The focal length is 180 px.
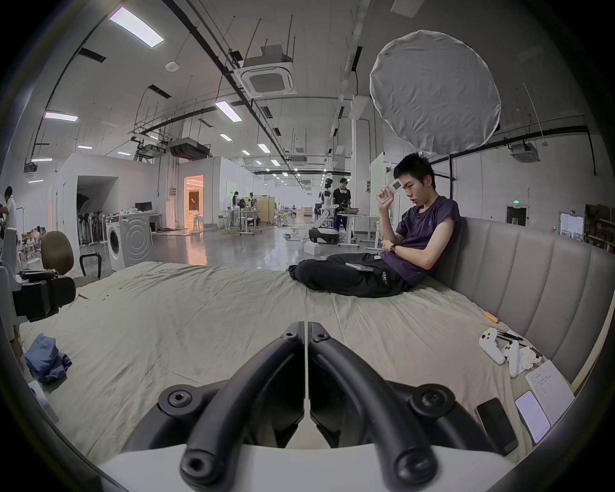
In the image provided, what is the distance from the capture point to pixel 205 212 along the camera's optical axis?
253.56 inches

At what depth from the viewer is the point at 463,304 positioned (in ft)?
1.770

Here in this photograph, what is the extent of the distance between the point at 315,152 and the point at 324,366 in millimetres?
8028

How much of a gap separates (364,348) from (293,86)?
13.262ft

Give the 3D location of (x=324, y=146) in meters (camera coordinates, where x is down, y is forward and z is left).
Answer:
(-4.235, 6.942, -0.720)

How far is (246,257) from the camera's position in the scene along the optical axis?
3.224m

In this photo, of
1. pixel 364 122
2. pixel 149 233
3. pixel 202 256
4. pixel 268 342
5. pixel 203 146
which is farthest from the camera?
pixel 203 146

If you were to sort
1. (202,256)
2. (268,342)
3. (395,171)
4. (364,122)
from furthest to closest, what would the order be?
(364,122) > (202,256) > (395,171) > (268,342)

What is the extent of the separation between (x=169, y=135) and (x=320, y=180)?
636.2cm

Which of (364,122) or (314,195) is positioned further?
(314,195)

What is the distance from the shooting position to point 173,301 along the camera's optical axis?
0.571 m

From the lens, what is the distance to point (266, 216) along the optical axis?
6805 mm

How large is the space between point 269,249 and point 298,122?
553.3 cm

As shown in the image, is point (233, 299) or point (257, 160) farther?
point (257, 160)

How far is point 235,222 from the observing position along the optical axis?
6.391 m

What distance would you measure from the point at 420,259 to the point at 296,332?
0.768 m

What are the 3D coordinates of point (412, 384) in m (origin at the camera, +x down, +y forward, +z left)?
(0.298, 0.274, -0.225)

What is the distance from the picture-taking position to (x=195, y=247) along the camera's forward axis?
150.59 inches

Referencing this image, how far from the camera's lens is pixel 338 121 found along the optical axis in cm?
583.6

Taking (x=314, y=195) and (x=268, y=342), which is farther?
(x=314, y=195)

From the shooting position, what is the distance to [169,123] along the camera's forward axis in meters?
3.857

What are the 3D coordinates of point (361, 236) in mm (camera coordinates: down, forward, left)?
(-295, 5166, -1565)

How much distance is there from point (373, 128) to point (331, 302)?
6.719 meters
